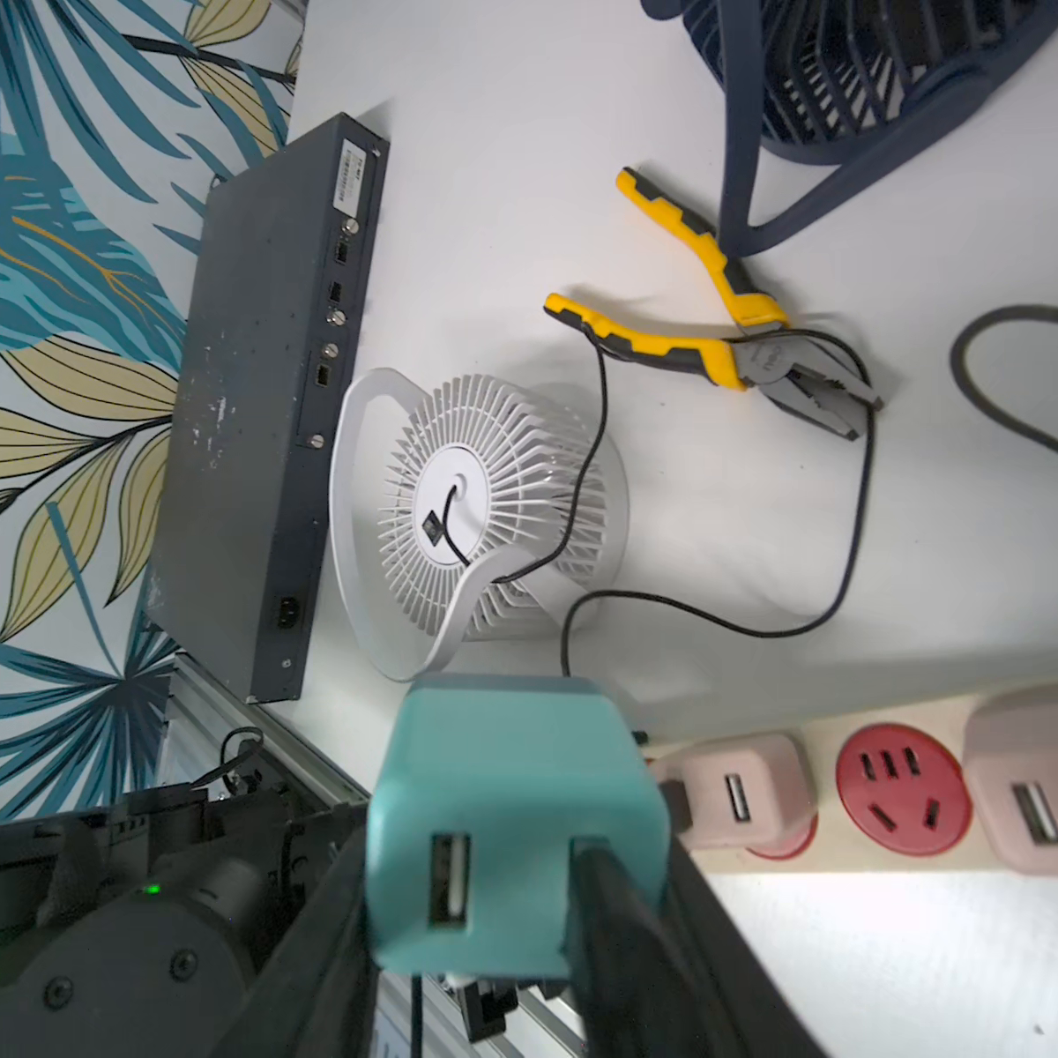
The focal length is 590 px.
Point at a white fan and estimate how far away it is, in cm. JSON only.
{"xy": [492, 450], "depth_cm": 28.1}
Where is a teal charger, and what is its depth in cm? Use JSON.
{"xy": [533, 780], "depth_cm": 7.5}
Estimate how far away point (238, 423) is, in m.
0.534
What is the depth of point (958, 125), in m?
0.216
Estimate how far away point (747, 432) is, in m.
0.262
